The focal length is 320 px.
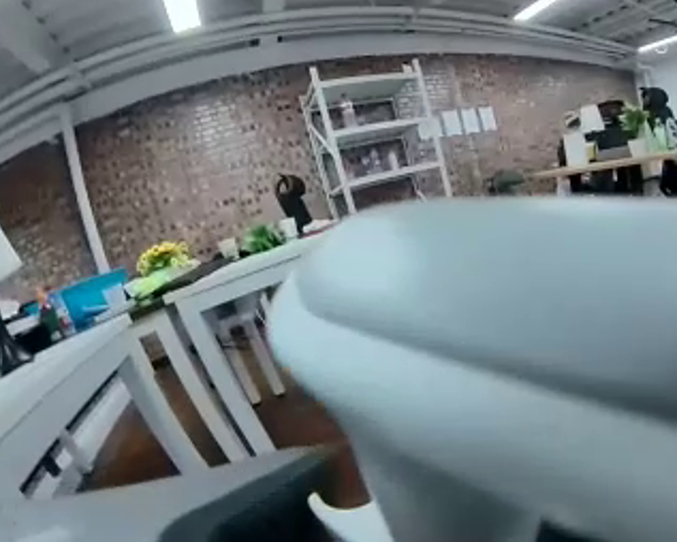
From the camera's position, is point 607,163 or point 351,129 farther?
point 351,129

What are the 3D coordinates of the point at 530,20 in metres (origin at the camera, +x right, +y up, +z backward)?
(2.294, 3.380, -3.161)

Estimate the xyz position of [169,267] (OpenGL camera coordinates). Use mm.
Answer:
(-662, 17, -1259)

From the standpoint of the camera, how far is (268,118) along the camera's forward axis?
9.985 feet

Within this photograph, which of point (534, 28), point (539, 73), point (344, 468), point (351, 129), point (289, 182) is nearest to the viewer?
point (344, 468)

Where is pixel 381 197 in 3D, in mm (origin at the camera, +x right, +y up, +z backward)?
(428, 772, -3331)

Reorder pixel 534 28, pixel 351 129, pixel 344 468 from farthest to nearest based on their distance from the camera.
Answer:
pixel 534 28
pixel 351 129
pixel 344 468

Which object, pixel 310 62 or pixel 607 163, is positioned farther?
pixel 310 62

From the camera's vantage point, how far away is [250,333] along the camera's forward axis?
67.43 inches

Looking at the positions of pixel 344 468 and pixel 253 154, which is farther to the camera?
pixel 253 154

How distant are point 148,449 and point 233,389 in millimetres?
1228

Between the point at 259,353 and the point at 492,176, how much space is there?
11.268 feet

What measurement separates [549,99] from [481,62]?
50.60 inches

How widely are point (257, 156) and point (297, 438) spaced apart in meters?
2.564

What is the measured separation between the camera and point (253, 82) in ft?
9.765

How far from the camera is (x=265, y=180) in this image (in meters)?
3.101

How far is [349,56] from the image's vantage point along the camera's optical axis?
10.246 ft

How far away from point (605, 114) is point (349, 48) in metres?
2.590

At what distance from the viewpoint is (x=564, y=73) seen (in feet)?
12.467

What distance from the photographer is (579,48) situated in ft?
11.689

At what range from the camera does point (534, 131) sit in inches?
147.95

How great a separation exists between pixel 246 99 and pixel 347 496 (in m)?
3.256

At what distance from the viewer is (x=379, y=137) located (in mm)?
3147
